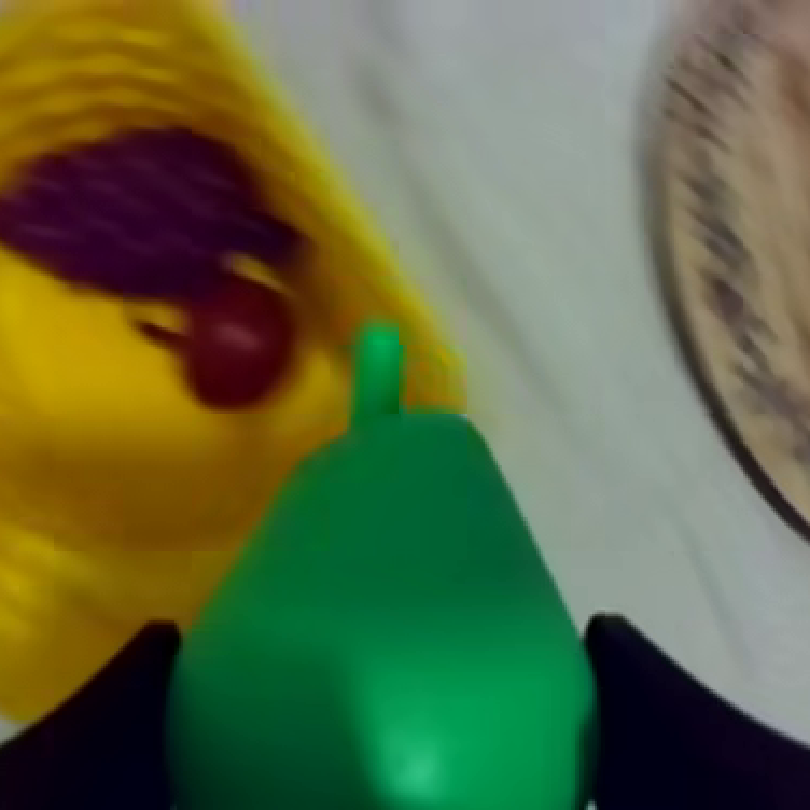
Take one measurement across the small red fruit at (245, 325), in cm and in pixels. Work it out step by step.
Actual span ~ 4.4 cm
Endpoints: (187, 374), (278, 298)
Apparent span = sqrt((278 - 187)**2 + (374 - 298)**2) = 119 px
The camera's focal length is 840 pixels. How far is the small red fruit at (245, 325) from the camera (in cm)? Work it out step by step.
Depth = focal length * actual span / apparent span = 840 * 4.4 / 119 = 31.1 cm
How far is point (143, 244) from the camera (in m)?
0.310
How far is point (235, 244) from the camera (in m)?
0.309
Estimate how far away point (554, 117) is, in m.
0.329
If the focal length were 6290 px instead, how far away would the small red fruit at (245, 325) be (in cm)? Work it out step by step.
Depth = focal length * actual span / apparent span = 6290 * 4.4 / 119 = 232.6 cm
